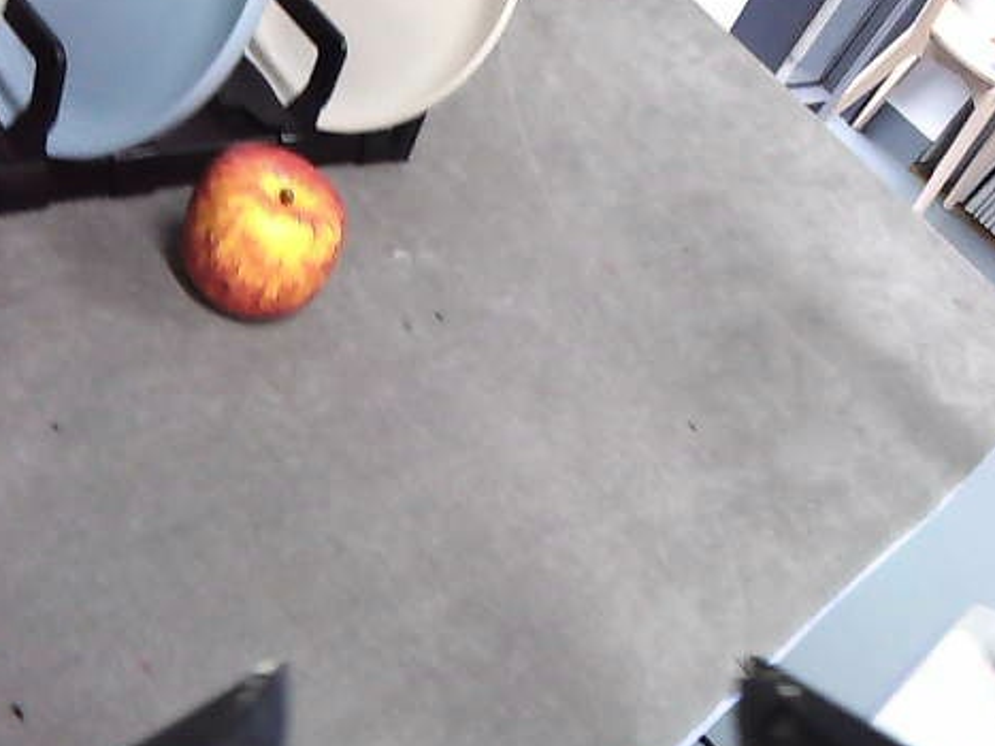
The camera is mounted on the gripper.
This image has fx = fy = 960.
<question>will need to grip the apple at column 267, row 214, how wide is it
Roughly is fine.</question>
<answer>About 7 cm.</answer>
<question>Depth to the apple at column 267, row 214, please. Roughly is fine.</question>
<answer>About 42 cm.</answer>
